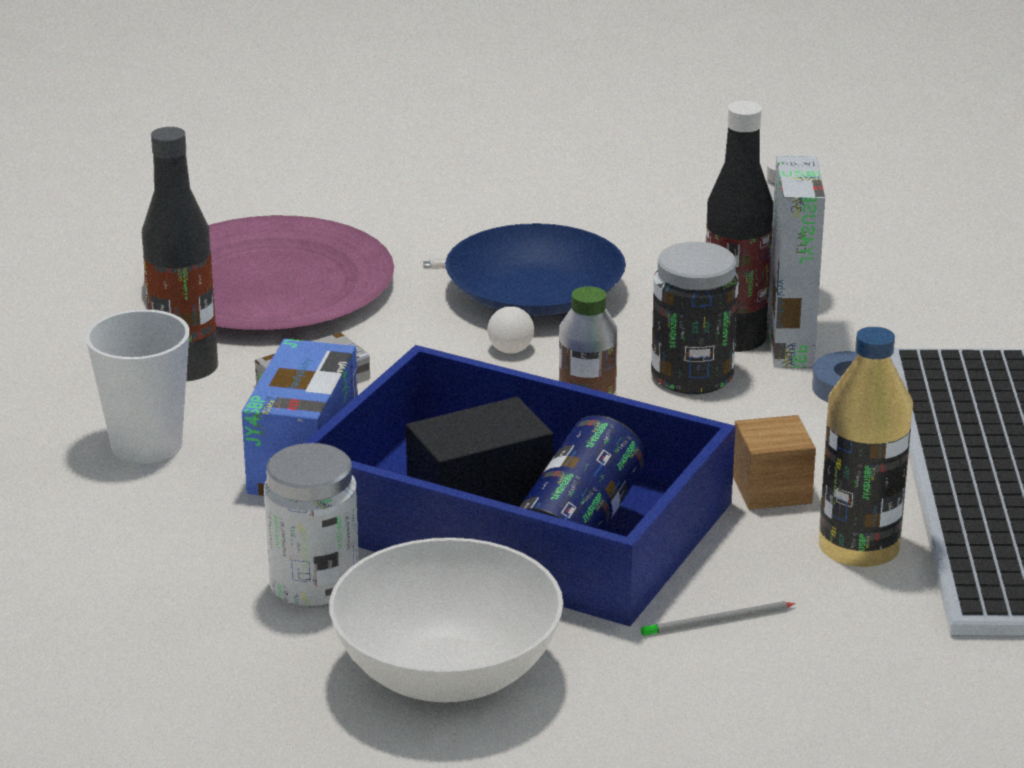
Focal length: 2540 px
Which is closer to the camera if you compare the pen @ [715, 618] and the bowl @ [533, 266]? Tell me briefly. The pen.
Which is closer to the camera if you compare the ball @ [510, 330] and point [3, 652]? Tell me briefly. Point [3, 652].
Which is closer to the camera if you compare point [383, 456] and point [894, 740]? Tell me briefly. Point [894, 740].
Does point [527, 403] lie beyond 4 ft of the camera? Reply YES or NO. YES
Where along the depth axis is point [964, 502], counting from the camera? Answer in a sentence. The camera is 6.8 ft from point [964, 502].
